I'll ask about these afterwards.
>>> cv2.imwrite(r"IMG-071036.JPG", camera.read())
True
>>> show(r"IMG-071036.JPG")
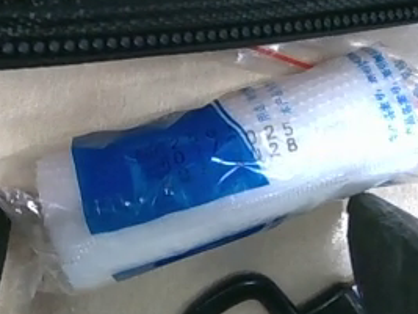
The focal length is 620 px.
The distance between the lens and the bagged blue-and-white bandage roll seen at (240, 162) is 12.6 cm.
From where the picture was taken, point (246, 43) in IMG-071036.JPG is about 8.2 cm away.
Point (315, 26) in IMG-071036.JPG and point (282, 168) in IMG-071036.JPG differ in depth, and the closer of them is point (315, 26) in IMG-071036.JPG.
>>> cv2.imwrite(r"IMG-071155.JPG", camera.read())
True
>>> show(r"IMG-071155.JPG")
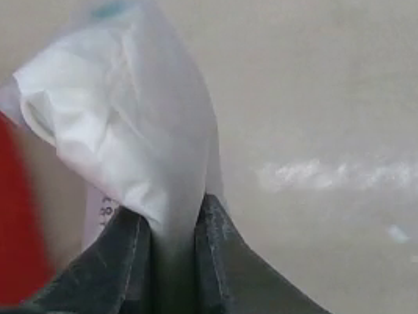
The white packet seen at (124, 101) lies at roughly 12.2 cm from the camera.
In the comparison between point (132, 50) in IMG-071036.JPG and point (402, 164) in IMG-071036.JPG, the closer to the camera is point (132, 50) in IMG-071036.JPG.
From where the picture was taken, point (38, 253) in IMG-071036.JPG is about 15.4 cm away.
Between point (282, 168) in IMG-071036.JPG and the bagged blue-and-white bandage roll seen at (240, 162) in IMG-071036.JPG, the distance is 0.9 cm.
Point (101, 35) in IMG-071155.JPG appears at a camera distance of 12.5 cm.
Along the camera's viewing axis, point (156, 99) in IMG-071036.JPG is 15.1 cm out.
